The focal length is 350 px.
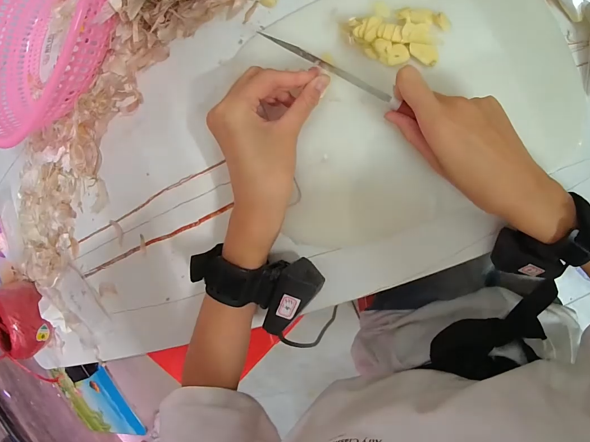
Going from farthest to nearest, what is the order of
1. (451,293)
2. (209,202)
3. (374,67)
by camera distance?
(451,293)
(209,202)
(374,67)

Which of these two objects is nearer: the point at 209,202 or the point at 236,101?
the point at 236,101

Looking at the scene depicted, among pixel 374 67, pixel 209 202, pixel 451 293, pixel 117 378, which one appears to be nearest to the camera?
pixel 374 67

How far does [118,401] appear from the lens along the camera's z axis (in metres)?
0.841

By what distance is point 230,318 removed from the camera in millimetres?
297

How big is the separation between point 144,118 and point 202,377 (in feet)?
0.875

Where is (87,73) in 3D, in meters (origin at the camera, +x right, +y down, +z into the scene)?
(-0.215, -0.146, 0.280)

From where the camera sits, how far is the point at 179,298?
0.346m

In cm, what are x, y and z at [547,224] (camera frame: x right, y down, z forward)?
(17.3, 0.2, 19.1)

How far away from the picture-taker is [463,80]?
0.235 metres

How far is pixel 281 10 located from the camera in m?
0.264

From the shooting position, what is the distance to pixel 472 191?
8.00 inches

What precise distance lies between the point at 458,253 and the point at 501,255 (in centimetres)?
4.0

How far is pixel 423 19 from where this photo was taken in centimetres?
22.9

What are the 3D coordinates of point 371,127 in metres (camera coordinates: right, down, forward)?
(0.060, -0.075, 0.263)

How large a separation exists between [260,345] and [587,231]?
617 mm

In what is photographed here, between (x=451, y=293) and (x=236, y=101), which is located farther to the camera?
(x=451, y=293)

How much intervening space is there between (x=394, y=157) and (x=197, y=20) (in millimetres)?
225

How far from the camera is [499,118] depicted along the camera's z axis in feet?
0.635

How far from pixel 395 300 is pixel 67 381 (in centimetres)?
112.4

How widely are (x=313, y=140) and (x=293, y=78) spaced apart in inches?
2.35

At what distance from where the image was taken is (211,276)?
0.265 metres
